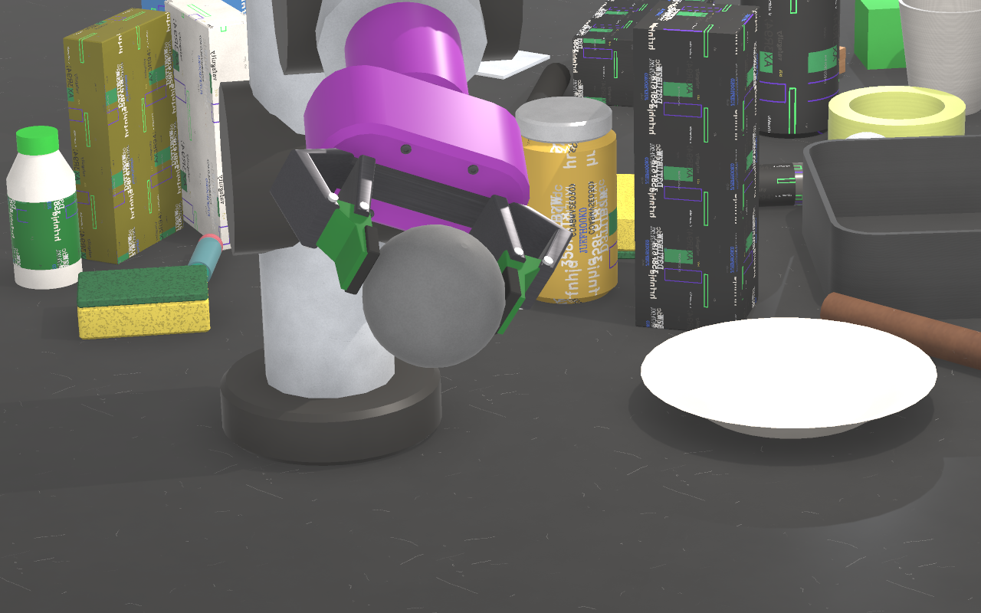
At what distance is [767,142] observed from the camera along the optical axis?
8.084 feet

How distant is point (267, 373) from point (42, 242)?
0.329 metres

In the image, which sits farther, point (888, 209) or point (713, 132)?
point (888, 209)

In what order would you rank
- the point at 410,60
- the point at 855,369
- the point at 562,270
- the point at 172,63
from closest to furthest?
the point at 410,60
the point at 855,369
the point at 562,270
the point at 172,63

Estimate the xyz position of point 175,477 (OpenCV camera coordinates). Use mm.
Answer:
(-196, 106, 1858)

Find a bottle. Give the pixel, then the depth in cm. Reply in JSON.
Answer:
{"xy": [43, 212], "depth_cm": 215.9}

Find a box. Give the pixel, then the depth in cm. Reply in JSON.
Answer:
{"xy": [696, 164], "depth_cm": 202.4}

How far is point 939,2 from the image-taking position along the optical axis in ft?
8.367

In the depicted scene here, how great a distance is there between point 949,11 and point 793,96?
0.628ft

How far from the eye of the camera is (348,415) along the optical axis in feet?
6.093

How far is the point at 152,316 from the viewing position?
2.081m

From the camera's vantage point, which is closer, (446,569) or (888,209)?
(446,569)

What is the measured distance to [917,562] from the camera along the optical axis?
172.0 cm

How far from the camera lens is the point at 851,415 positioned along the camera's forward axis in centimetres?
191.2

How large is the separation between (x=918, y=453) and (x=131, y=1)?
1301mm

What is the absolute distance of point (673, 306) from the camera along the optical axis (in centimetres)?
206.6

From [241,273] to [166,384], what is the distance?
8.51 inches

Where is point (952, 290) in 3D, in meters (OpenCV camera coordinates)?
(0.319, -0.011, 2.070)

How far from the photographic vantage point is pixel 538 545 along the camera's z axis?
1752 mm
